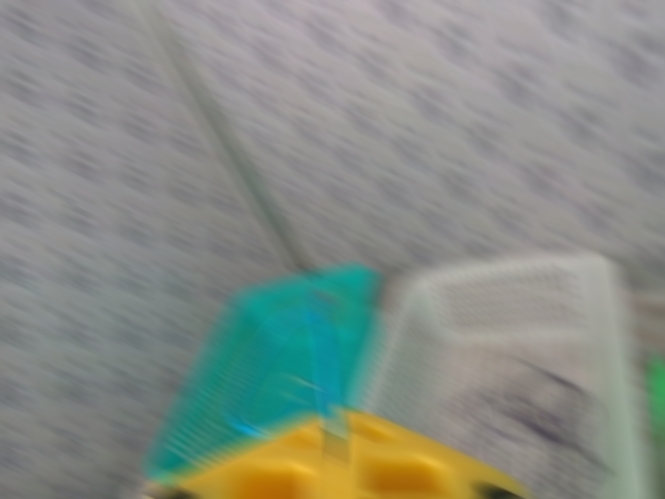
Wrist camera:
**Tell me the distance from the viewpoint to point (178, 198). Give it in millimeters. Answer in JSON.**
{"value_mm": 836}

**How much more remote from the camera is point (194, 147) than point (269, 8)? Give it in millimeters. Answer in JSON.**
{"value_mm": 203}

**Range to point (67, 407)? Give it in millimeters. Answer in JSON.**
{"value_mm": 700}

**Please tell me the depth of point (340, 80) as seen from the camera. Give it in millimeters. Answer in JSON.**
{"value_mm": 672}

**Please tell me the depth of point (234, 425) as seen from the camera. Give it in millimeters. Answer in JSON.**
{"value_mm": 693}

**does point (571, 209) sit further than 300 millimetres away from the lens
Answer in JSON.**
{"value": true}

